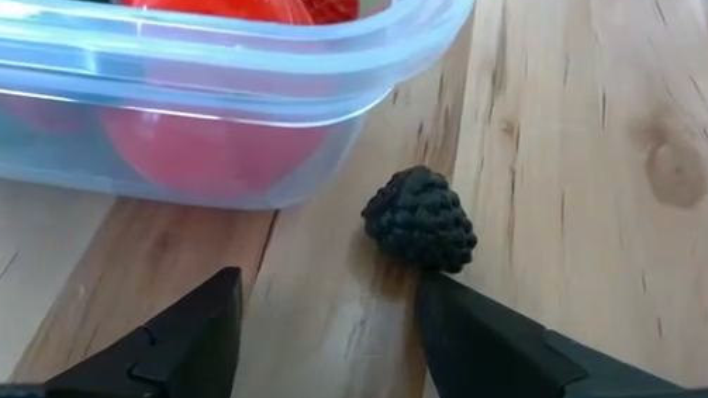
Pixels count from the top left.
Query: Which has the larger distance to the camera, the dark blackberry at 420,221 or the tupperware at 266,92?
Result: The dark blackberry.
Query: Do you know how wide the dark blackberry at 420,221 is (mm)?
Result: 26 millimetres.
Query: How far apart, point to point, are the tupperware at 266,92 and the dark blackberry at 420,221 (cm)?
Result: 4.9 centimetres.
